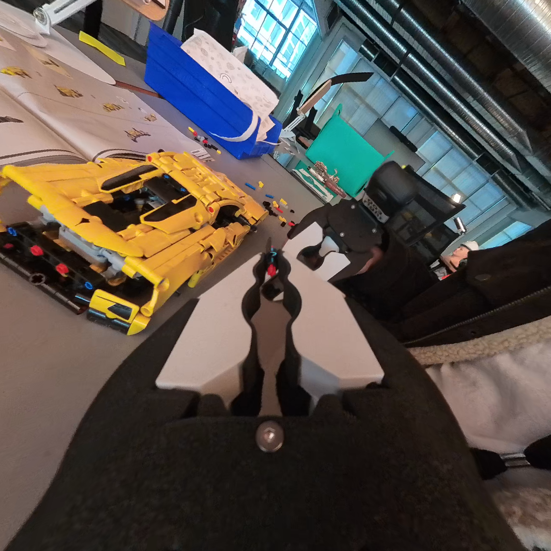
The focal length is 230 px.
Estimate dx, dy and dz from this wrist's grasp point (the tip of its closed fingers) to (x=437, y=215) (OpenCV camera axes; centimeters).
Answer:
(80.2, -28.4, 98.9)

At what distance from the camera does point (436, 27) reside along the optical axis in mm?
3859

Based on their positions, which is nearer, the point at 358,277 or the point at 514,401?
the point at 514,401

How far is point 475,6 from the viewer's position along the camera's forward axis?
2.41 m

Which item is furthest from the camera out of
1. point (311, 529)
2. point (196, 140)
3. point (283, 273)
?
point (196, 140)

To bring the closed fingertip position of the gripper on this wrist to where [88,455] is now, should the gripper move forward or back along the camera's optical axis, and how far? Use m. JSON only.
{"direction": "back", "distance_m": 0.103}

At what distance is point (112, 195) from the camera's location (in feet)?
0.51

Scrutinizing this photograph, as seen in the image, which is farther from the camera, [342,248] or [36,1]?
[36,1]

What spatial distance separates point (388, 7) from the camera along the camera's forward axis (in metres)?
3.97

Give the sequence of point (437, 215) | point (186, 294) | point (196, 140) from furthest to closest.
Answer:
point (437, 215) > point (196, 140) > point (186, 294)

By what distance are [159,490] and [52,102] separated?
0.37 m

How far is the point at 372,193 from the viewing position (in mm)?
243

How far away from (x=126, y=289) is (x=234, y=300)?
110 millimetres

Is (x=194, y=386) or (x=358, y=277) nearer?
(x=194, y=386)

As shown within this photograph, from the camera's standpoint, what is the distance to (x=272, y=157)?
79.8 centimetres

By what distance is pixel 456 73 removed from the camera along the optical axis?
13.226 feet

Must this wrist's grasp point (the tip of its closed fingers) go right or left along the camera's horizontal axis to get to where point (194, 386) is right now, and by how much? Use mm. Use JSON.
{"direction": "left", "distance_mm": 22}

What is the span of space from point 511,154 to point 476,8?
3.25 metres

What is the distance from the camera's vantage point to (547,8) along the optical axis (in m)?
2.15

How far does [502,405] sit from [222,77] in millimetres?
772

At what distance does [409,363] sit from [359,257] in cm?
22.5

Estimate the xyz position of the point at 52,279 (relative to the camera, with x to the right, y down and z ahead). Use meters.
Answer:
(-0.134, 0.003, 0.139)

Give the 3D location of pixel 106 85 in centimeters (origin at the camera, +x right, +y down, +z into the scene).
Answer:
(-27.7, -31.1, 37.9)

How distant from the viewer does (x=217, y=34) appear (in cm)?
123.0

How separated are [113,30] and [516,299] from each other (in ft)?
16.48

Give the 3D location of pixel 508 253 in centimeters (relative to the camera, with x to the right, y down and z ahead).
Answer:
(30.4, -2.8, 30.1)

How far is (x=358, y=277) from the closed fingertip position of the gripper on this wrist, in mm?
263
